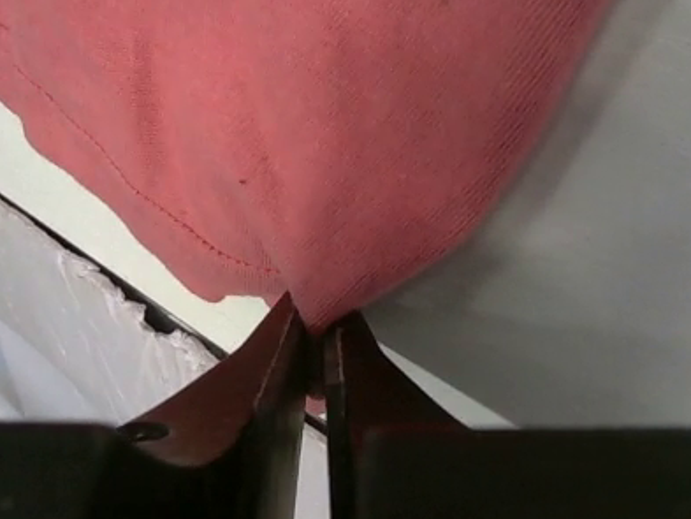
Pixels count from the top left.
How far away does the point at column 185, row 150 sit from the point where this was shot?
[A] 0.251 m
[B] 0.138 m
B

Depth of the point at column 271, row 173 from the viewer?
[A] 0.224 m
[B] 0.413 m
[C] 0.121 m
C

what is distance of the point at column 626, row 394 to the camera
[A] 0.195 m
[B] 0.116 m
B

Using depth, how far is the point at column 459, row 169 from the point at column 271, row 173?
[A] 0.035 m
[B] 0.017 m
A

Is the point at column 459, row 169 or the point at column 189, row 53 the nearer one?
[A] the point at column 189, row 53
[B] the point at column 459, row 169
B

